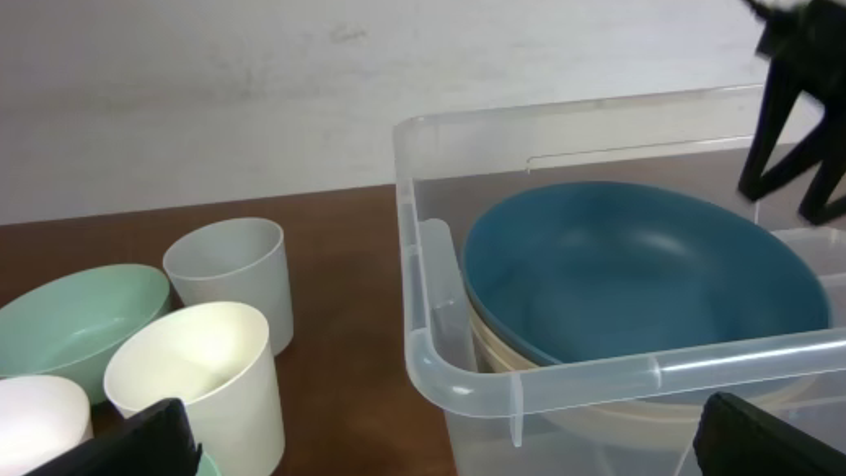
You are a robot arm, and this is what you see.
Carrying the blue bowl at (618, 269) to the cup means a horizontal move to the left in the frame.
The side of the image the cup must move toward to reach the container at (625, 139) is the right.
Vertical direction of the container at (625, 139) from the blue bowl at (618, 269) in the frame: up
